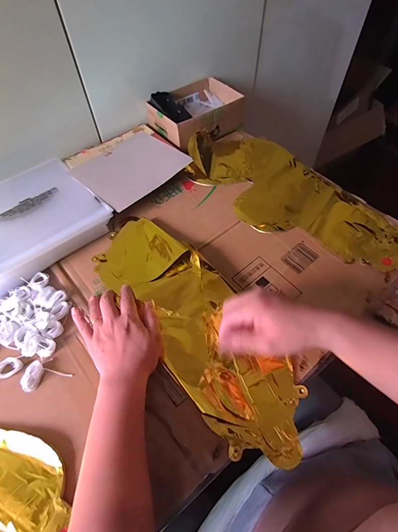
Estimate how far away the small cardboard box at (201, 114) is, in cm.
68.0
